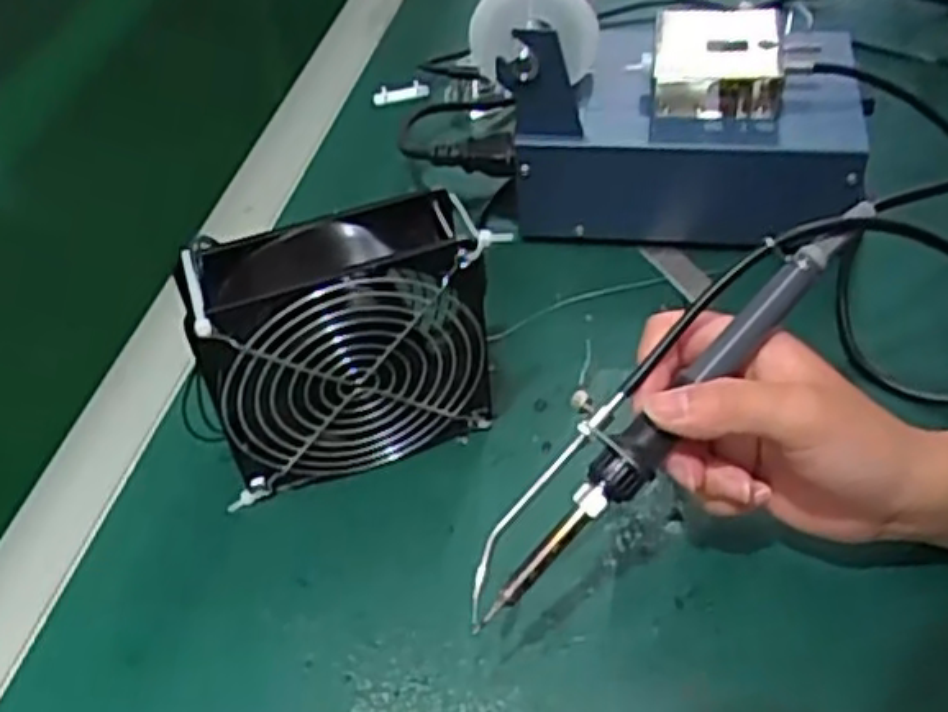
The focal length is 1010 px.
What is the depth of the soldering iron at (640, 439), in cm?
37.8
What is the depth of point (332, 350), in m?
0.427
